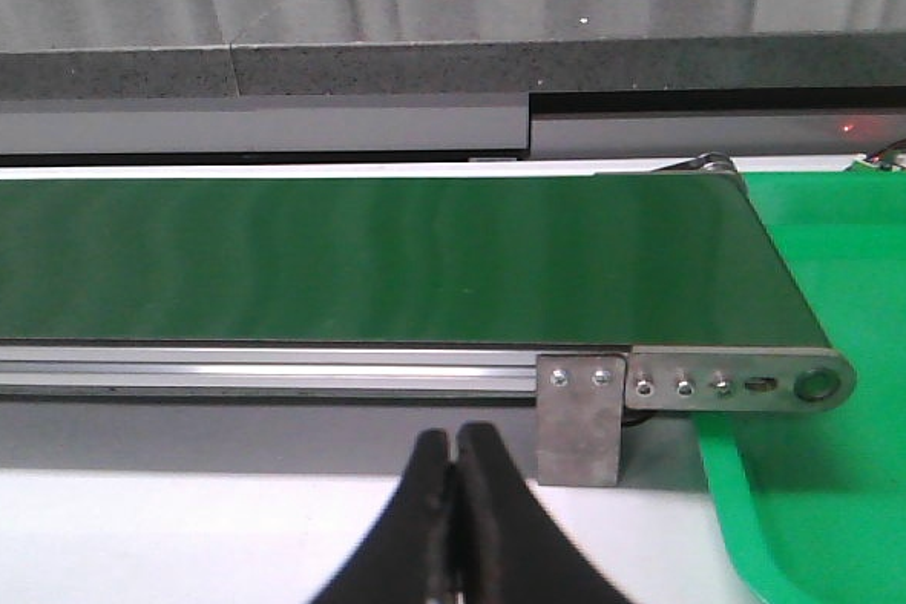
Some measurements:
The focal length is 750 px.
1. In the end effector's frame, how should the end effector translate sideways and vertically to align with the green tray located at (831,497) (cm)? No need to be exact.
Move 15 cm right and 12 cm down.
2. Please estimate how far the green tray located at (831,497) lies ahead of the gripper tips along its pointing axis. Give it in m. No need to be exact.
0.15 m more.
